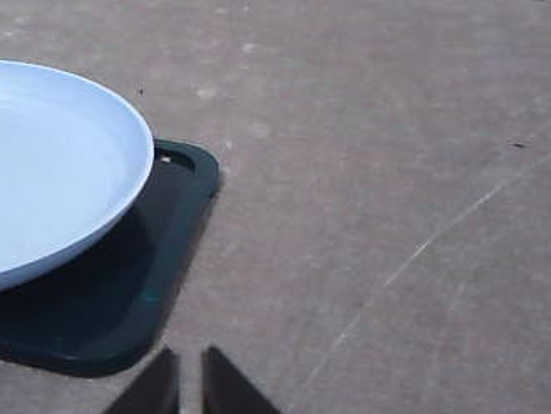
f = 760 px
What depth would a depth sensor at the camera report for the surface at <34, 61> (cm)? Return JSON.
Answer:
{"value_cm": 48.0}
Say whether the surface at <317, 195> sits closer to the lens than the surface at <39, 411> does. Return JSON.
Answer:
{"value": false}
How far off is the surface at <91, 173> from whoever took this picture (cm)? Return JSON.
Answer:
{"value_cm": 35.5}
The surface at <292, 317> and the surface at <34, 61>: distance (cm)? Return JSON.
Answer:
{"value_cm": 27.4}
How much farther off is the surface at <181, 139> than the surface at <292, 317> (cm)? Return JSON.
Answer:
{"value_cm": 10.8}
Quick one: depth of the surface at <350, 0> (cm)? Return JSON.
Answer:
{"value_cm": 65.0}
